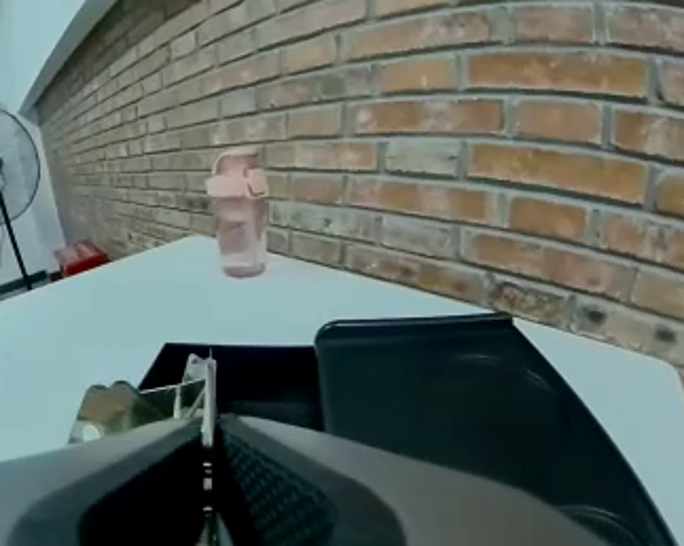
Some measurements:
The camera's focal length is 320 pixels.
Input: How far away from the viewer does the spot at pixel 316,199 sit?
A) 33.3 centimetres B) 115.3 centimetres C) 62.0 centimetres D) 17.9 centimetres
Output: C)
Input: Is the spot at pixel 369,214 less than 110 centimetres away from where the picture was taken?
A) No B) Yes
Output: B)
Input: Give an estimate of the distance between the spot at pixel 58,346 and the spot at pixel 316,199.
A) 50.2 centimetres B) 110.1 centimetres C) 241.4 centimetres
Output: A)
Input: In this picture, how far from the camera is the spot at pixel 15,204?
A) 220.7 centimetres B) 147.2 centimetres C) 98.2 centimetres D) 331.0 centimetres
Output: B)
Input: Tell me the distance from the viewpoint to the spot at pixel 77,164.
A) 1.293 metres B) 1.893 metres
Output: A)
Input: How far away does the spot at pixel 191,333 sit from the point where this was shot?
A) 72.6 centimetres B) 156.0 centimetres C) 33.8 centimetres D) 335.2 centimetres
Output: C)
